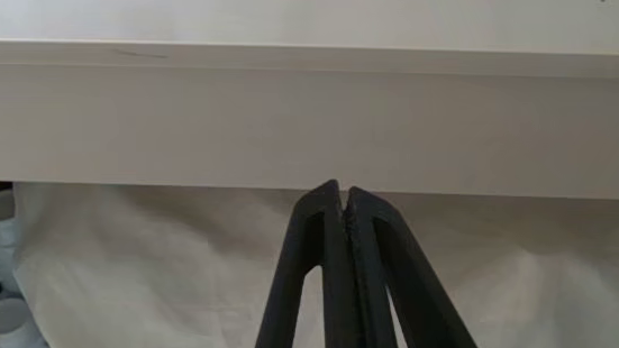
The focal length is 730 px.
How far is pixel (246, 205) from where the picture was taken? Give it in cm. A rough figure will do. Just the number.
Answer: 70
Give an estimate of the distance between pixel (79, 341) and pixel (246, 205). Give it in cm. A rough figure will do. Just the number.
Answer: 22
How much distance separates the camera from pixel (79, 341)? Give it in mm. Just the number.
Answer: 706
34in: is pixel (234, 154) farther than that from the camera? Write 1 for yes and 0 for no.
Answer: 0
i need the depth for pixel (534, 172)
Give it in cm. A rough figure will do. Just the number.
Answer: 44
